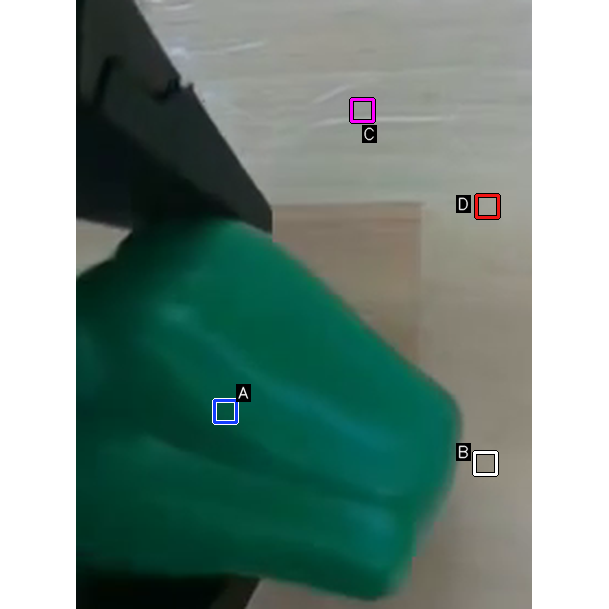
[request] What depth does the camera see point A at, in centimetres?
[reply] 8.1
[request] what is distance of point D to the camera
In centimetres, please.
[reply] 11.8
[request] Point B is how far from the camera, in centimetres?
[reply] 11.5
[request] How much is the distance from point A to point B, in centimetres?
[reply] 5.3
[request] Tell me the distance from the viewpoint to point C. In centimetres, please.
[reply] 12.5
